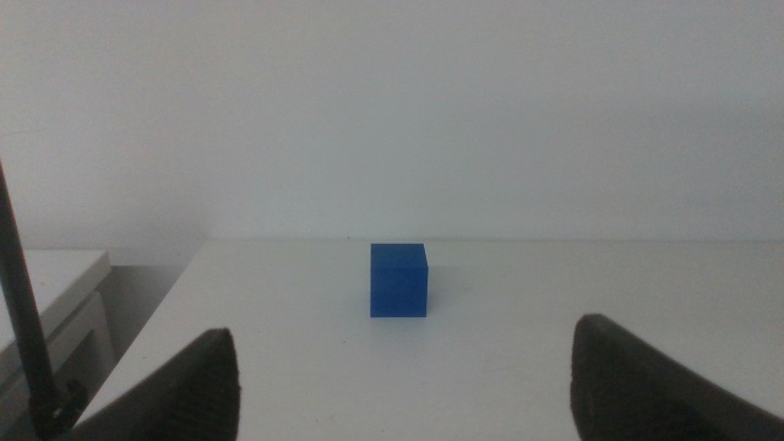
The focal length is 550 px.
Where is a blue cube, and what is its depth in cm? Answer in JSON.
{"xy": [398, 259], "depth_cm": 49.1}
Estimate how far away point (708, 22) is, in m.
0.56
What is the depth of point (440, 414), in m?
0.39
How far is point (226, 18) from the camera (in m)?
0.56
